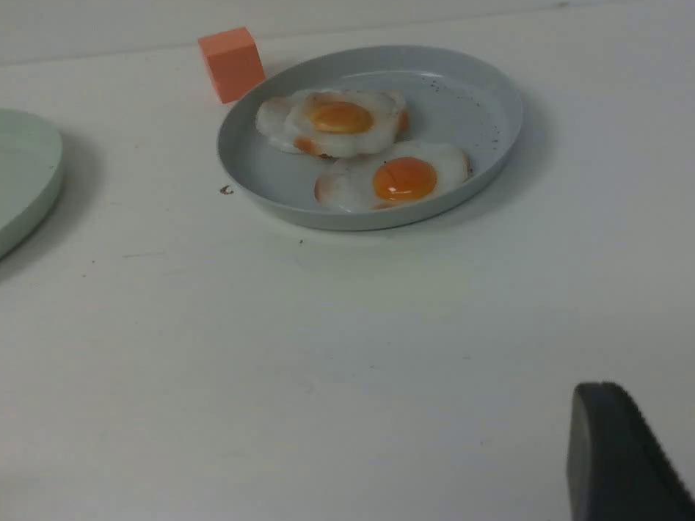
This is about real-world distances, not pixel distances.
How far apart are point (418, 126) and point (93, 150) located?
222 millimetres

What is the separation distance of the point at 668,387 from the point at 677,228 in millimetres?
103

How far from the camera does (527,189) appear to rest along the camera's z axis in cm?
37.3

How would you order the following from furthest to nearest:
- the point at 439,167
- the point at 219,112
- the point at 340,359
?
the point at 219,112 > the point at 439,167 > the point at 340,359

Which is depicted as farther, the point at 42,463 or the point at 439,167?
the point at 439,167

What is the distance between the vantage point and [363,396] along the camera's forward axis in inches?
11.38

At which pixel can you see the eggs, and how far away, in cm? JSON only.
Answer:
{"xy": [392, 178], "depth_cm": 38.1}

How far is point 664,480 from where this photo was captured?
3.08 inches

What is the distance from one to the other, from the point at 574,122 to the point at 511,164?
5.8 centimetres

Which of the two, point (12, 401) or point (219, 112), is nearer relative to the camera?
point (12, 401)

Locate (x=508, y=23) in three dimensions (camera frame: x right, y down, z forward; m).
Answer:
(0.128, -0.188, 0.523)

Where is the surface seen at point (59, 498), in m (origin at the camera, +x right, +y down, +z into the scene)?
(-0.115, 0.096, 0.278)

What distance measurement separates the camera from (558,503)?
240 mm

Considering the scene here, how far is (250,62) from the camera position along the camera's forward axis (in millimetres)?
480

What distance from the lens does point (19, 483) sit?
287mm

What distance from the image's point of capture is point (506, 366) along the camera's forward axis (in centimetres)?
28.7

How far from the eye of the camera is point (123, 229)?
403 millimetres

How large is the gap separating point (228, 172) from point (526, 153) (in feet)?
0.583
